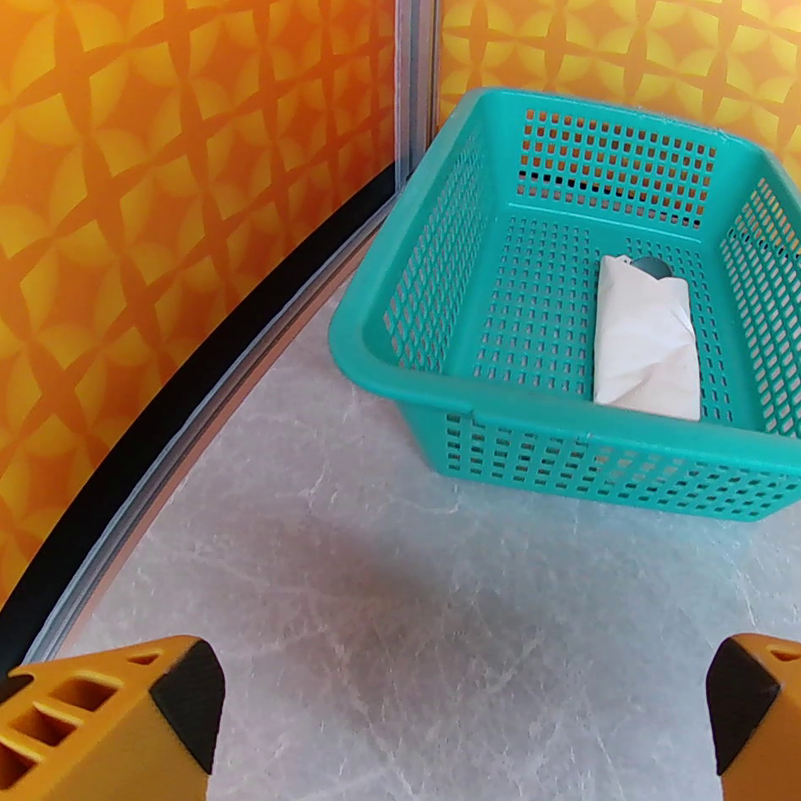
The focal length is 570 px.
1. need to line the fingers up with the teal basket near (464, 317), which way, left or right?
With respect to the fingers, the teal basket is located on the right.
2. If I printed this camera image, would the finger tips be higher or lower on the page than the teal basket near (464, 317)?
In the camera image, the finger tips appear lower than the teal basket near (464, 317).
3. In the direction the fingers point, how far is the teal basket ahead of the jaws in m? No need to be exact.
The gripper's remaining advance to be level with the teal basket is 0.29 meters.
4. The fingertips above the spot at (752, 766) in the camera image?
Yes.
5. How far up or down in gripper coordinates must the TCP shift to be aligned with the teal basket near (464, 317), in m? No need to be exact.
In the gripper frame, the vertical correction needed to align with the teal basket near (464, 317) is 0.05 meters down.
